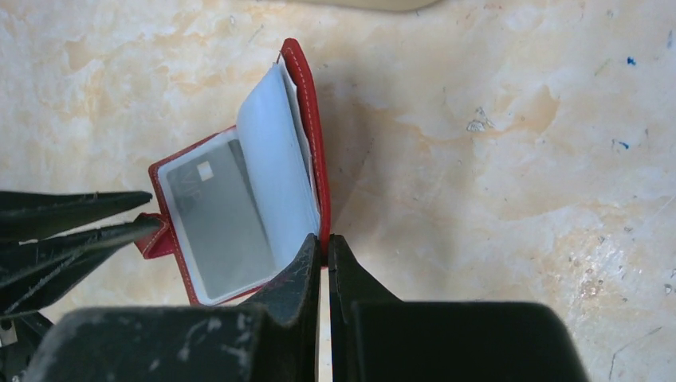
Between pixel [205, 95] and pixel [384, 212], the nearer to the camera turns out to be pixel [384, 212].
Between pixel [244, 172] and pixel [35, 71], the nearer to the camera turns out to be pixel [244, 172].
Between pixel [646, 29] and pixel [160, 80], the nearer to the camera turns out to be pixel [646, 29].
From where the picture was taken, pixel [330, 95] is about 19.6 centimetres away.
Taking depth into account, pixel [205, 95] and pixel [646, 29] are 23.6 centimetres apart.
